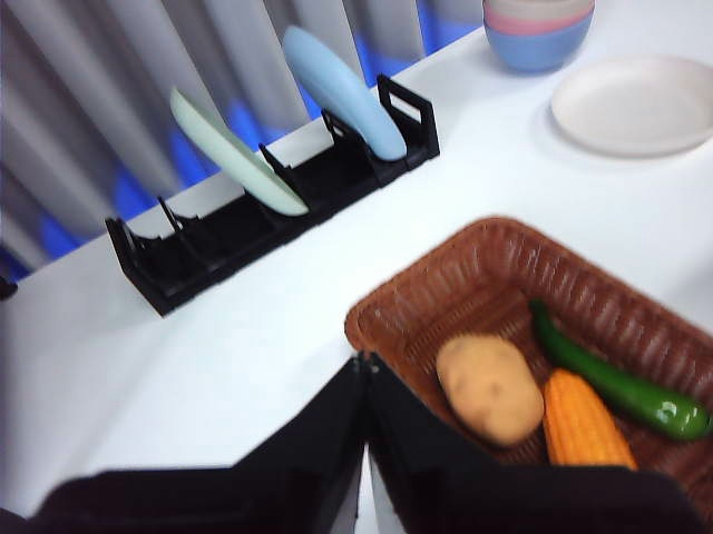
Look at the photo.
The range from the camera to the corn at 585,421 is 339 mm.
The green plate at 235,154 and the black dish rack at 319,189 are 164 mm apart.
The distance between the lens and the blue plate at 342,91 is 533 mm.
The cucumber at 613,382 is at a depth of 358 mm.
